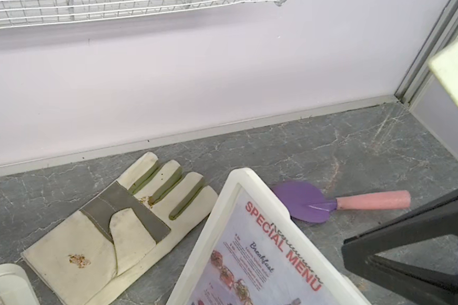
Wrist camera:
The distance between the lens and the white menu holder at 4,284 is 9 inches.
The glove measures 5 inches across.
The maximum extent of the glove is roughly 10 inches.
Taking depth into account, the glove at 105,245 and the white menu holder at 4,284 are 10 inches apart.
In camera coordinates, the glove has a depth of 19 inches.
